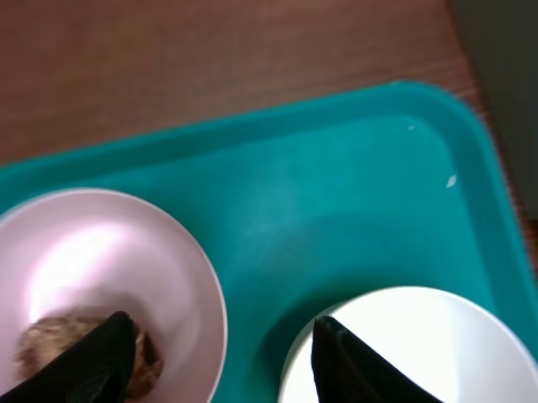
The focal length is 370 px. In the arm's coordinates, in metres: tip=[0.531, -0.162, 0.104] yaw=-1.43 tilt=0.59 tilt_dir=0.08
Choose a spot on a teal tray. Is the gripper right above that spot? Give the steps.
Teal tray: at (334, 195)
Where the gripper would land: (216, 300)
Offset right in the image: about 0.068 m
Offset up in the image: about 0.054 m
Image right, in the arm's axes = (cos(yaw), sin(yaw)) = (cos(-1.43), sin(-1.43)) = (0.140, -0.990)
Image up, in the arm's axes = (-sin(yaw), cos(yaw)) = (0.990, 0.140)
Move = offset right * image right + offset up * image up = 0.068 * (0.140, -0.990) + 0.054 * (0.990, 0.140) = (0.063, -0.060) m
New position = tip + move = (0.531, -0.162) + (0.063, -0.060) = (0.594, -0.222) m
Length of the move = sqrt(0.063^2 + (-0.060)^2) = 0.087 m
Lined up (within 0.02 m)? 0.087 >= 0.02, so no
